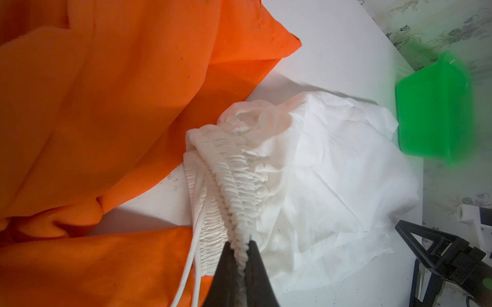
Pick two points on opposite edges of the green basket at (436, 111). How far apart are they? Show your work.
True size ≈ 21.4 cm
Edges: (432, 64), (438, 159)
Size in the image = √((438 - 432)² + (159 - 64)²) = 95 px
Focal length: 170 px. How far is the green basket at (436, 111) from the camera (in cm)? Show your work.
Distance from the camera = focal length × true size / size in the image = 170 × 21.4 / 95 = 38.3 cm
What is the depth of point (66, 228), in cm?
12.0
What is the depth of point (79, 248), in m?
0.116
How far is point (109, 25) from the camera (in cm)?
9.9
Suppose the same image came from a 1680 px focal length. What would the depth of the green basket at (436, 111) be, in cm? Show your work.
Distance from the camera = focal length × true size / size in the image = 1680 × 21.4 / 95 = 378.4 cm
